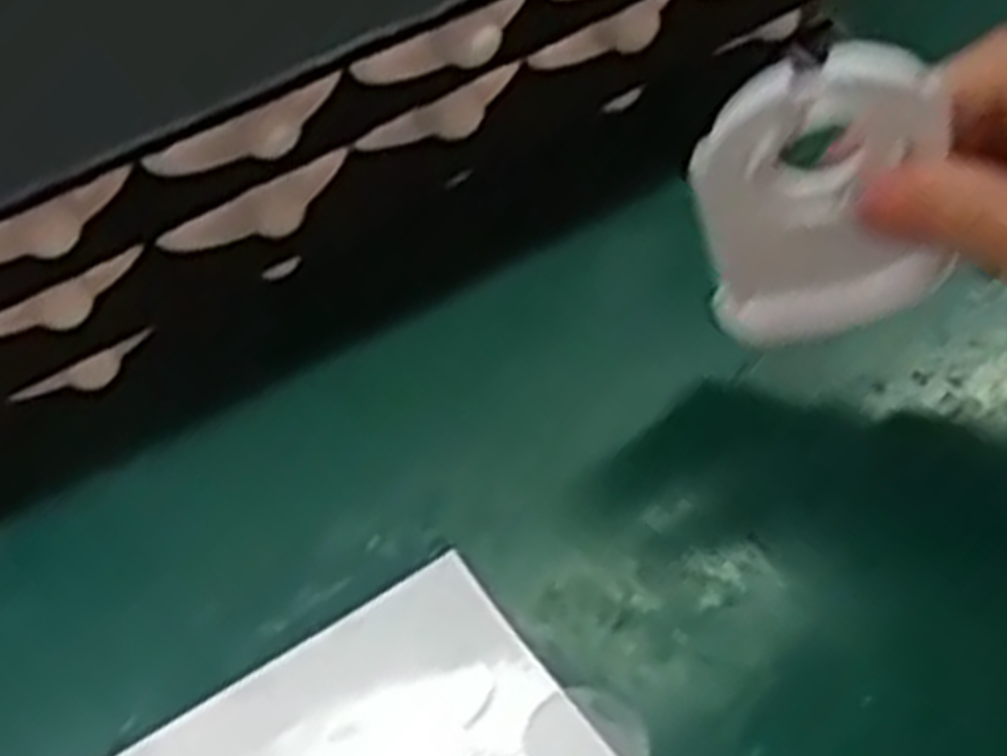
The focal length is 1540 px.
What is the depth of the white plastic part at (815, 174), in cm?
36.7
